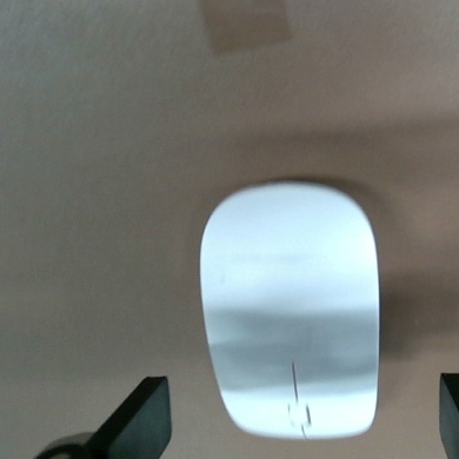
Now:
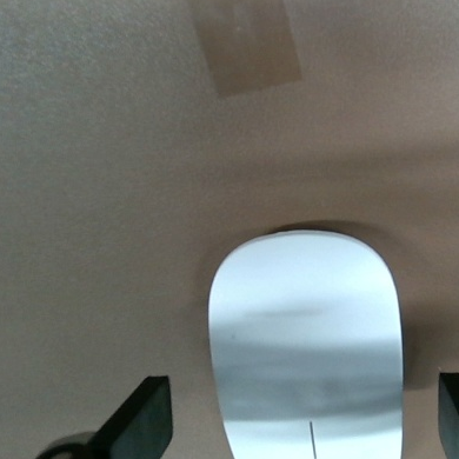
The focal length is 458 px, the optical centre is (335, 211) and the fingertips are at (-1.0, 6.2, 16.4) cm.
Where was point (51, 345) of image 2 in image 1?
[53, 289]
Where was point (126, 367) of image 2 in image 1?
[123, 311]
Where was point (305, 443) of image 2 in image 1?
[288, 386]
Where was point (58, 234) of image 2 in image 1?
[62, 182]
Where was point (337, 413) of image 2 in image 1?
[319, 370]
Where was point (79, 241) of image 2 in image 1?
[81, 190]
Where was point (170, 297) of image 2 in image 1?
[164, 243]
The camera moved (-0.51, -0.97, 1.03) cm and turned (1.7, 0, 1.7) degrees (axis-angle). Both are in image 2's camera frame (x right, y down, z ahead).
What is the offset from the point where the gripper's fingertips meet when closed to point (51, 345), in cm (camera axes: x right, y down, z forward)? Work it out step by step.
In image 1: (53, 289)
Lens distortion: small
With the camera's turn undone = (53, 289) rotated by (-1.7, 0, -1.7) degrees = (54, 311)
Disparity in y = 311 - 345 = -34 px
Pixels from centre = 311 - 211 = 100 px
Depth = (focal length · move down - pixels from centre · move ahead) / disparity = (458 · (-0.97) - 100 · 1.03) / (-34) = (-444.26 - 103) / (-34) = -547.26 / (-34) = 16.1 cm
Right of the camera = (x - centre x) · depth / focal length = (51 - 335) · 16.1 / 458 = -10.0 cm
Down from the camera = (y - centre y) · depth / focal length = (345 - 211) · 16.1 / 458 = 4.7 cm
From the fingertips = (right, down, depth) - fingertips = (-10.0, 4.7, 16.1) - (-1.0, 6.2, 16.4) = (-9.0, -1.5, -0.3) cm
Is that point where the fingertips would close? no
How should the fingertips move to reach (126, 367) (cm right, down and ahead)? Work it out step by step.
In image 1: (123, 311)
Lens distortion: small
With the camera's turn undone = (123, 311) rotated by (-1.7, 0, -1.7) degrees = (125, 332)
Disparity in y = 332 - 367 = -35 px
Pixels from centre = 332 - 211 = 121 px
Depth = (focal length · move down - pixels from centre · move ahead) / disparity = (458 · (-0.97) - 121 · 1.03) / (-35) = (-444.26 - 124.63) / (-35) = -568.89 / (-35) = 16.3 cm
Right of the camera = (x - centre x) · depth / focal length = (126 - 335) · 16.3 / 458 = -7.4 cm
Down from the camera = (y - centre y) · depth / focal length = (367 - 211) · 16.3 / 458 = 5.6 cm
From the fingertips = (right, down, depth) - fingertips = (-7.4, 5.6, 16.3) - (-1.0, 6.2, 16.4) = (-6.4, -0.6, -0.1) cm
Is that point where the fingertips would close? no
